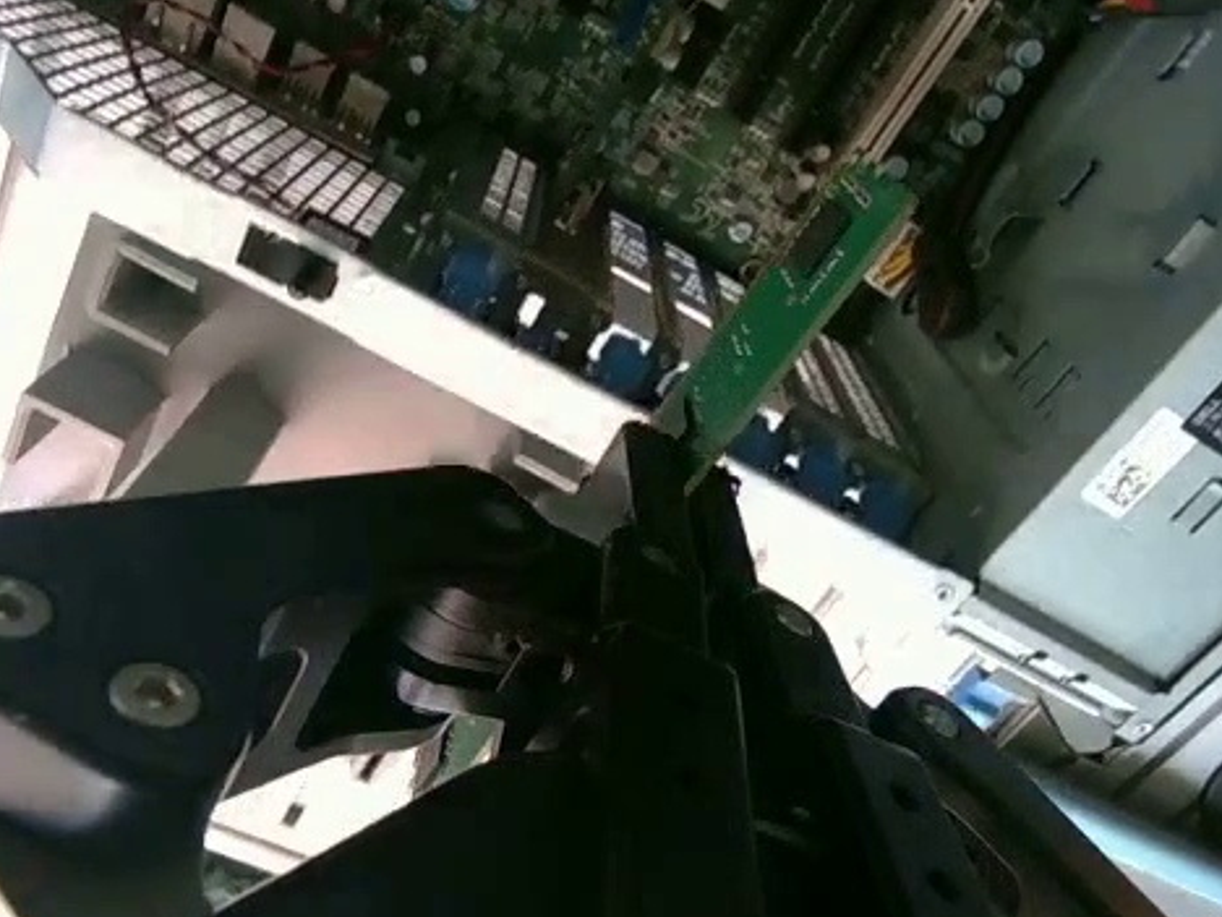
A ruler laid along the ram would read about 0.046 m.
